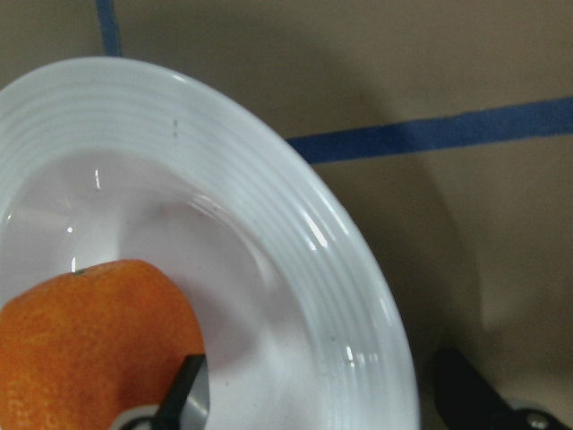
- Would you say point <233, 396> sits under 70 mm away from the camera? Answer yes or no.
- no
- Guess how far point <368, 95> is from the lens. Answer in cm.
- approx. 13.1 cm
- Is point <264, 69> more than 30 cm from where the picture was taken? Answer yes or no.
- no
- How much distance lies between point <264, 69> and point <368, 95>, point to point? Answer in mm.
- approx. 38 mm
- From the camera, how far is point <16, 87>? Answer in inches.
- approx. 5.9 in
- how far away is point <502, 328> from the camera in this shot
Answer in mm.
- approx. 129 mm
